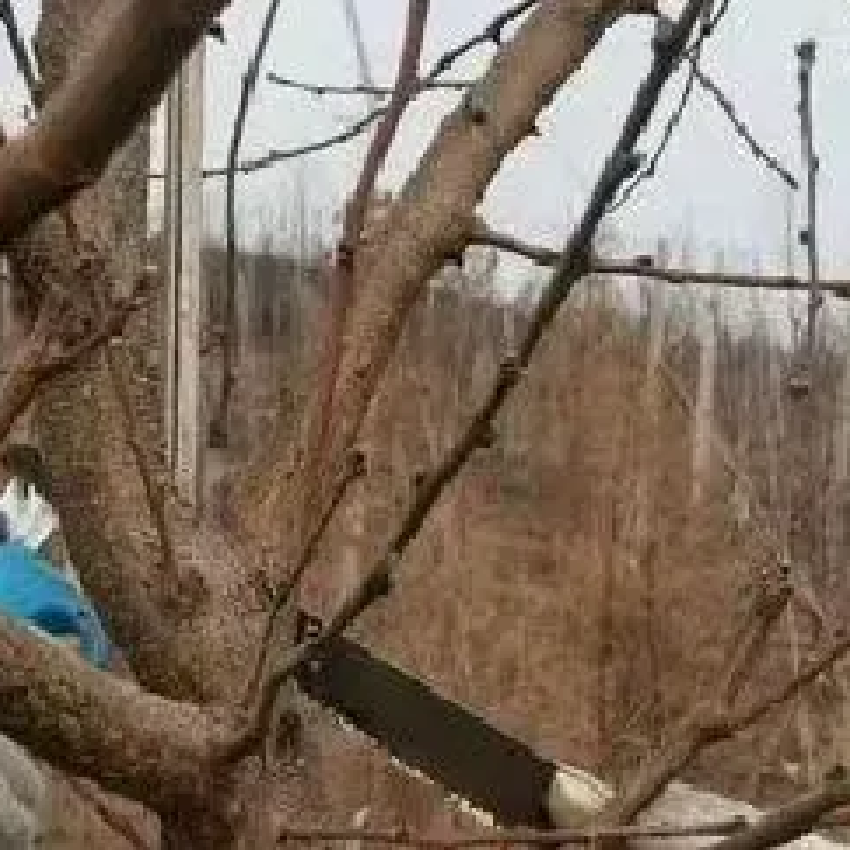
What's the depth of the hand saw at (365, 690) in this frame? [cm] 174.8 centimeters
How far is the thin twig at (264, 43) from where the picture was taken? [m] 1.782 meters
